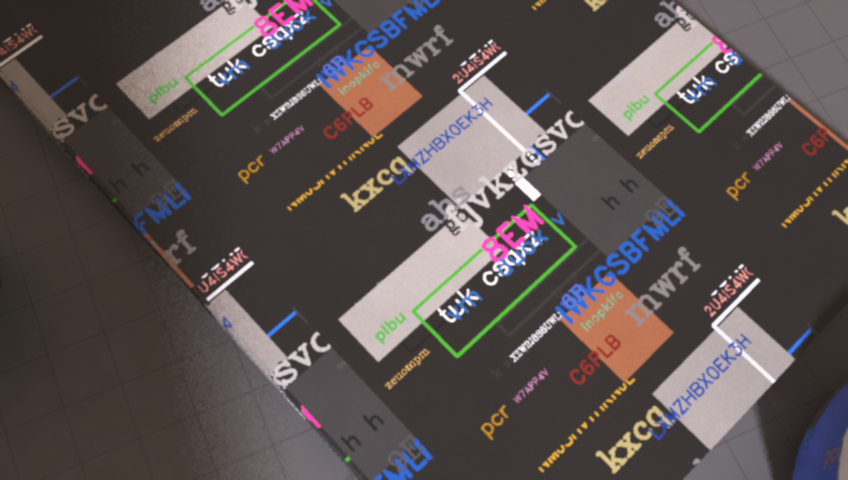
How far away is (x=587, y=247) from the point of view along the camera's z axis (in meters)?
0.237

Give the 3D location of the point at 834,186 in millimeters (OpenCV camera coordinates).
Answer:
(106, -14, 244)

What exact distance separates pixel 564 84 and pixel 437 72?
3.4cm

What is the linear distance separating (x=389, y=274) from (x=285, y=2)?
8.4cm

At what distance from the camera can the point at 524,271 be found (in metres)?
0.234

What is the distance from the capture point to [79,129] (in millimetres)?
246

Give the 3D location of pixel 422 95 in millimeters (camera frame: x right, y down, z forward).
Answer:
(0, -38, 251)

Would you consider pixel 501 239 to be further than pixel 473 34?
No

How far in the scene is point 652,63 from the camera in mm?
256

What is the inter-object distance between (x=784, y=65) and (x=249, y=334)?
0.171 metres

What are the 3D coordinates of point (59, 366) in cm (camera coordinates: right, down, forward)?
(-9.2, 3.2, 23.9)

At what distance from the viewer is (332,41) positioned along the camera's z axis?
10.11 inches

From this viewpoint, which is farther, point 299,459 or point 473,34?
point 473,34

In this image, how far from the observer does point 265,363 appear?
225 millimetres

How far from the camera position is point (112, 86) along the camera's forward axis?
250 millimetres

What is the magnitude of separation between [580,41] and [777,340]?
94 millimetres

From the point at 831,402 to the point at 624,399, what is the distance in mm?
51

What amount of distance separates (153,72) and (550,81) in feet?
0.347

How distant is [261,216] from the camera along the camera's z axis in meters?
0.238

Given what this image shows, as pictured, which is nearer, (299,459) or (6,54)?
(299,459)

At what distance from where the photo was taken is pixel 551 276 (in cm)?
23.4
